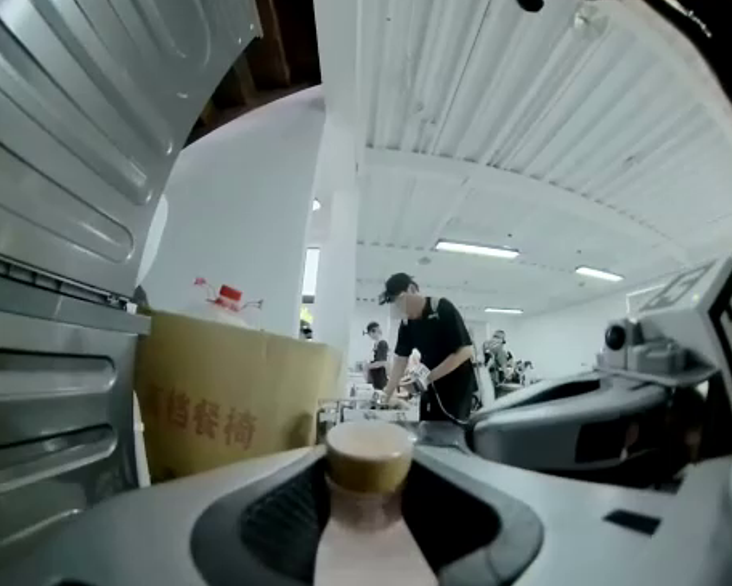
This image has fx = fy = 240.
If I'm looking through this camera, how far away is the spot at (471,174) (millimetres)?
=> around 2017 millimetres
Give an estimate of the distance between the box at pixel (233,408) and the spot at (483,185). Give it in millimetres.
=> around 2451 millimetres
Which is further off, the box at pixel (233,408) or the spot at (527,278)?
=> the spot at (527,278)
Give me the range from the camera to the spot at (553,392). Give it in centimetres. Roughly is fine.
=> around 12 centimetres
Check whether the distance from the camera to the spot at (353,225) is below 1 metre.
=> no
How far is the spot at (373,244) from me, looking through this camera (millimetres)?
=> around 3748 millimetres
